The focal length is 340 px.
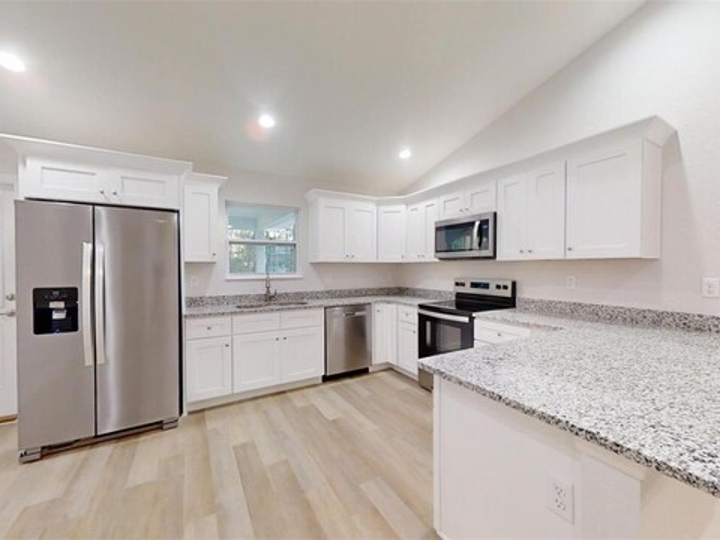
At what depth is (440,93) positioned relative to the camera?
2.95m

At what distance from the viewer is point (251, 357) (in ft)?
10.9

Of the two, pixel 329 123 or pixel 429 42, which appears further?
pixel 329 123

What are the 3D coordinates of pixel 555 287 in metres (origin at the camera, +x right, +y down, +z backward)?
(1.73, 0.15, -2.87)

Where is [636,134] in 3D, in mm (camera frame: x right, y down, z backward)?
(1758, -861, -2044)

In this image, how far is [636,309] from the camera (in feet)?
7.55

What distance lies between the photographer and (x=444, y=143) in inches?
147

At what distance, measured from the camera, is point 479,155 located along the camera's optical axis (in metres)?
3.57

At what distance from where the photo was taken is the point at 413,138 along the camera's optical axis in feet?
11.8

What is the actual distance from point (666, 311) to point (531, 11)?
2218 mm

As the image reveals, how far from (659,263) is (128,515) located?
3.56 meters

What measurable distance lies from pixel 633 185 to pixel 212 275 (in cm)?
381

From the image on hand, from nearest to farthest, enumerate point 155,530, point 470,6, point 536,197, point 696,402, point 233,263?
point 696,402 < point 155,530 < point 470,6 < point 536,197 < point 233,263

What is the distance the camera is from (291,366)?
11.6 ft

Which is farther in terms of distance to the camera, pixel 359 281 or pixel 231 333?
pixel 359 281

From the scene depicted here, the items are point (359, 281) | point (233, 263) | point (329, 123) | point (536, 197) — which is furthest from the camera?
point (359, 281)

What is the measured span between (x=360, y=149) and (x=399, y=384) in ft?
8.59

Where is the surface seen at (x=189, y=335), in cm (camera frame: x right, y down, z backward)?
(-151, 58, -306)

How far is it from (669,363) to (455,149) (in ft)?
10.3

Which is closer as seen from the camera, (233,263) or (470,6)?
(470,6)

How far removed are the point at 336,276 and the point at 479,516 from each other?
344 centimetres

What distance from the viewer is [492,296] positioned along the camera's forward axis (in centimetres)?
339

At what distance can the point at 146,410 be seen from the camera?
2733 mm
